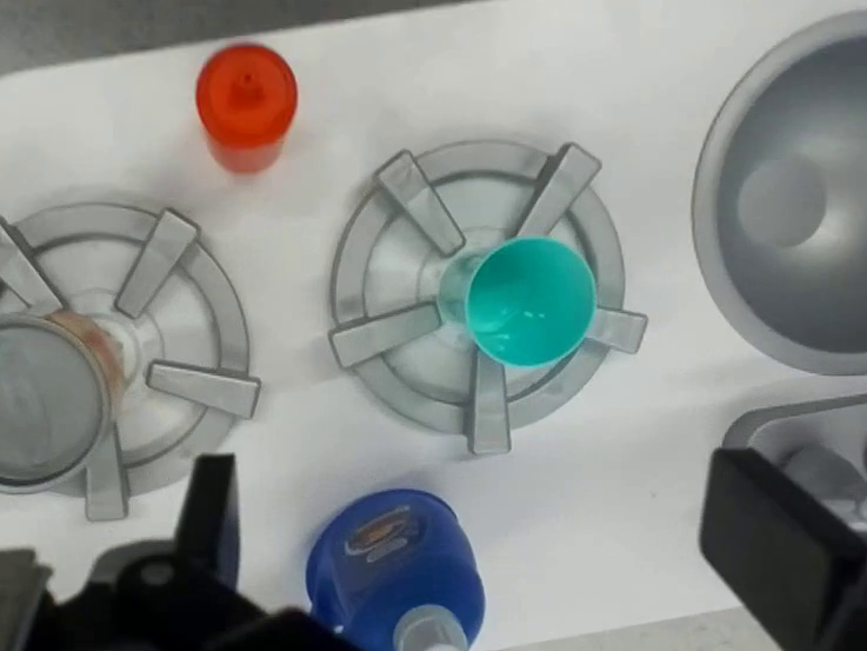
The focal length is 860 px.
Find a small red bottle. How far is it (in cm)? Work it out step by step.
Location: (248, 100)
Endpoints: (197, 108), (297, 108)
Apparent span = 297 - 197 = 100 px
Physical span ≈ 3.7 cm
Depth = focal length × physical span / apparent span = 860 × 3.7 / 100 = 31.8 cm
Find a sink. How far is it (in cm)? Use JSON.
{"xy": [866, 197], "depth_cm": 41.1}
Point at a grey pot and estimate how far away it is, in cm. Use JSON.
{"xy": [15, 402], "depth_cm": 31.1}
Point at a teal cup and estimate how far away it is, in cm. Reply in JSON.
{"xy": [531, 301], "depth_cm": 32.0}
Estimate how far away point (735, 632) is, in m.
0.937
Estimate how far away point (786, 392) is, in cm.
41.0
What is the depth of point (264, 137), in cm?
32.7
